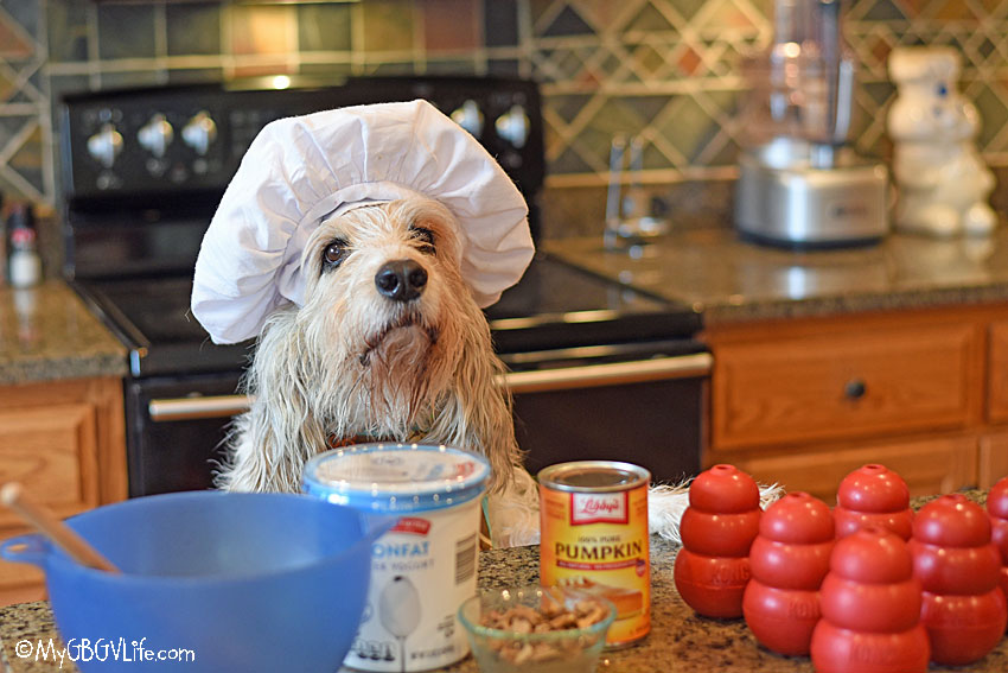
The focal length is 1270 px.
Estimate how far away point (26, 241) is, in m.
2.330
